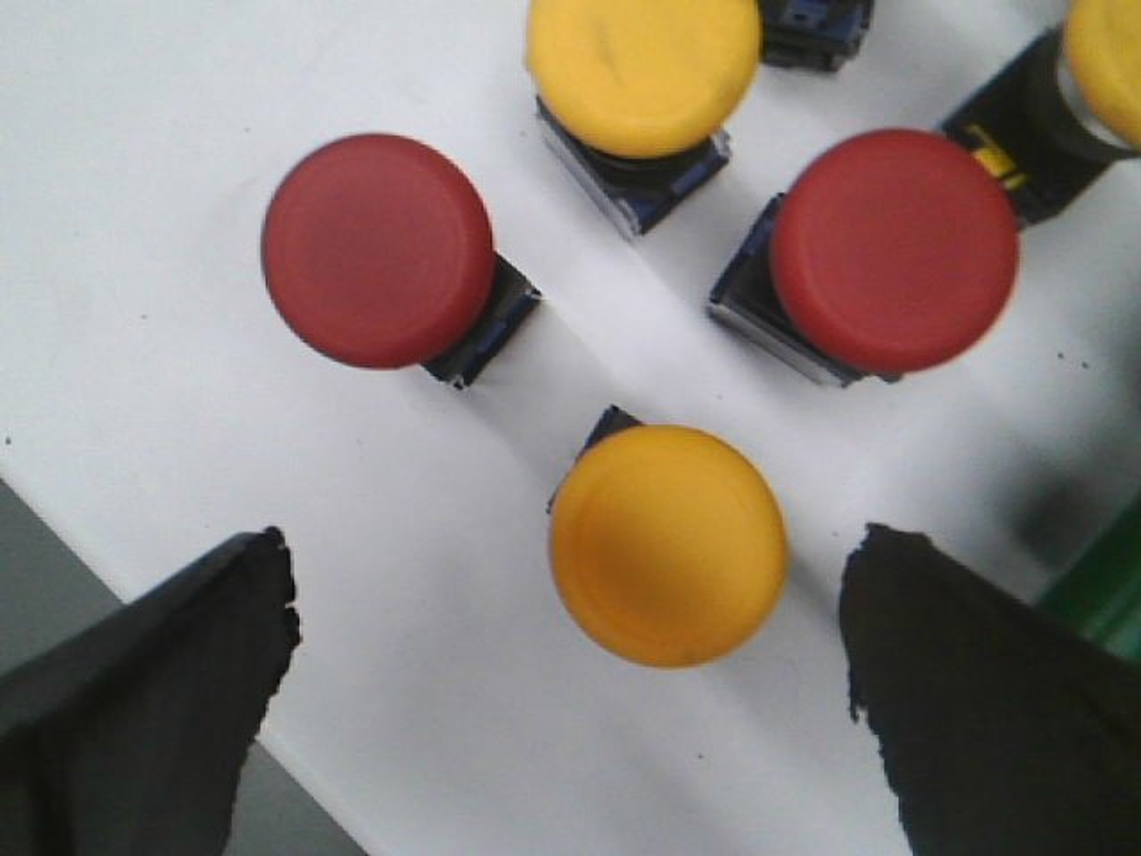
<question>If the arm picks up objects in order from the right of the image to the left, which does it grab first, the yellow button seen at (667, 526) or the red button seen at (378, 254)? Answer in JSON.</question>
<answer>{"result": "the yellow button"}</answer>
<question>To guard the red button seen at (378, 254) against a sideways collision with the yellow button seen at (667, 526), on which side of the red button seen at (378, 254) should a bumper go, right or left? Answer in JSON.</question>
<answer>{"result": "right"}</answer>
